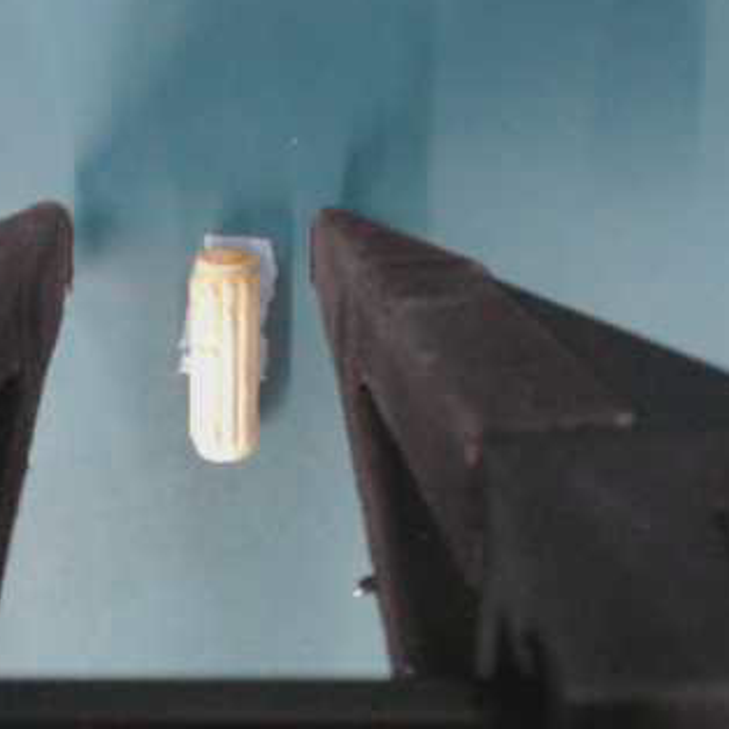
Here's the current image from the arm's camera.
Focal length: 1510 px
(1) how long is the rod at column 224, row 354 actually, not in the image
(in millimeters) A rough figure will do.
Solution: 26
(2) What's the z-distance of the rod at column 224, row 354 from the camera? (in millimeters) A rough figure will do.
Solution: 179
